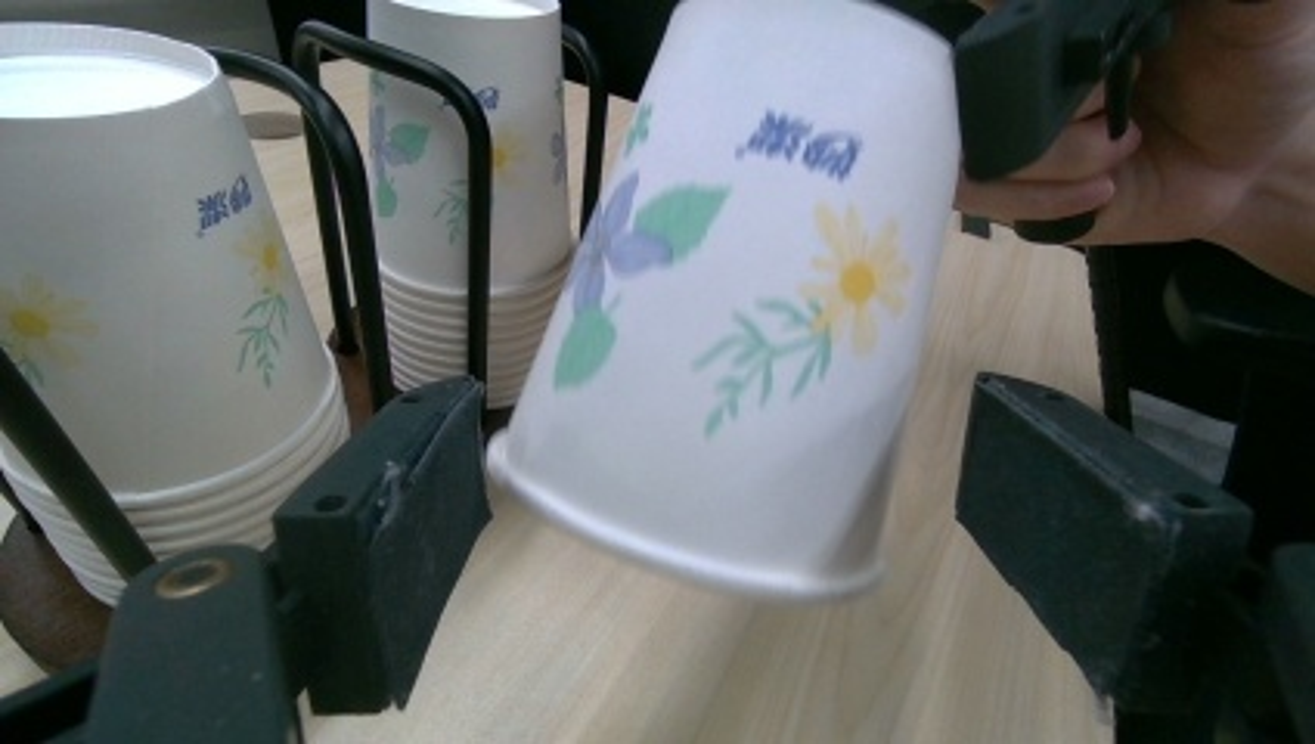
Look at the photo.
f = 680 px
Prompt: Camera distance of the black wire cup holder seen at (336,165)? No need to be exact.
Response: 0.15 metres

